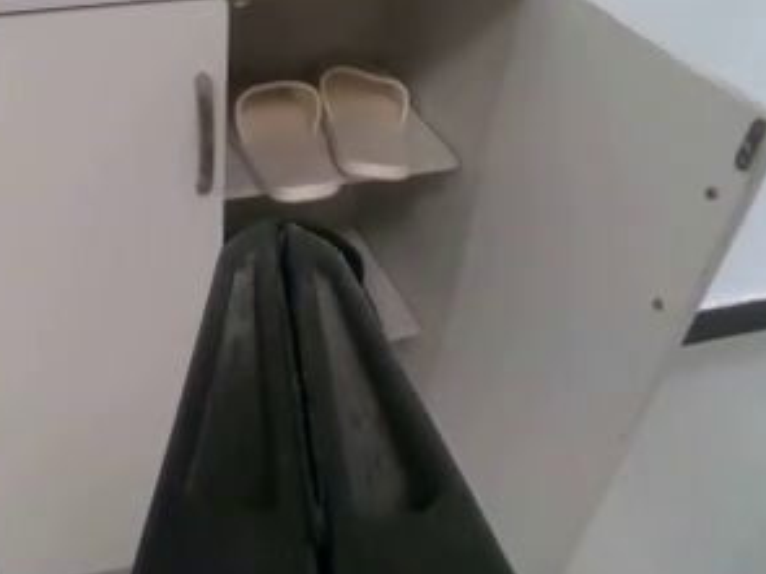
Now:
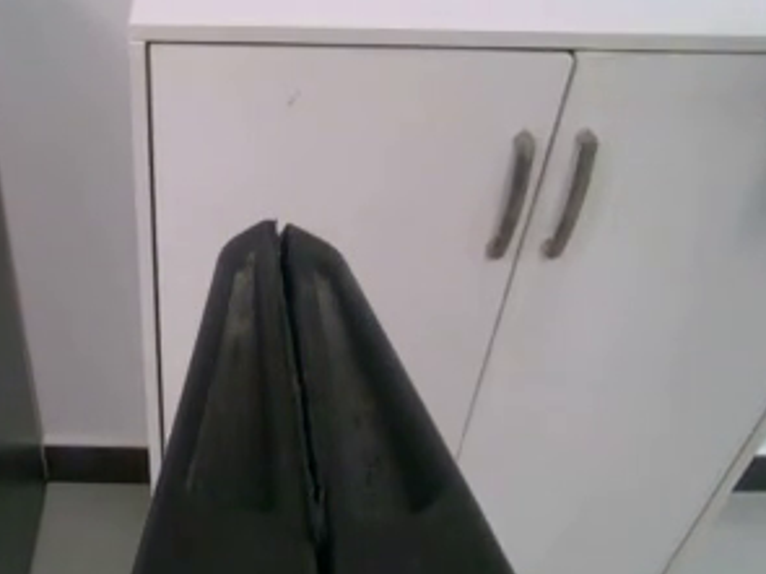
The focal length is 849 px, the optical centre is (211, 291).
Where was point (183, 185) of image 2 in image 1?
out of view
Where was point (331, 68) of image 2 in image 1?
[8, 36]
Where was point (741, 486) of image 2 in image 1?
hidden
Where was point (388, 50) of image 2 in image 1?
[59, 13]
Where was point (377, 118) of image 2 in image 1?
[65, 78]
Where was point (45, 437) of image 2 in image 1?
out of view
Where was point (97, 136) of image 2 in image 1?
out of view
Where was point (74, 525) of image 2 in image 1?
out of view
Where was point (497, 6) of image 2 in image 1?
out of view
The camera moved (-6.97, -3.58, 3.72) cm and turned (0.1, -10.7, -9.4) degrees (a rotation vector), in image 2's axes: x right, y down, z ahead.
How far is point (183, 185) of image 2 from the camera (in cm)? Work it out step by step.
Match in image 1: out of view, so can't triangulate
Depth by eye ~ 53.6 cm
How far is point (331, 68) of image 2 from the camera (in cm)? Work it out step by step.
Match in image 1: (8, 36)
Lens distortion: small
Without the rotation = (8, 36) rotated by (-0.1, 10.7, 9.4) degrees = (212, 27)
Disparity in x = 212 - 331 = -119 px
Pixels from centre = 212 - 211 = 1 px
Depth = (focal length * move right - pixels from centre * move ahead) / disparity = (849 * (-6.97) - 1 * 3.72) / (-119) = (-5917.53 - 3.72) / (-119) = -5921.25 / (-119) = 49.8 cm
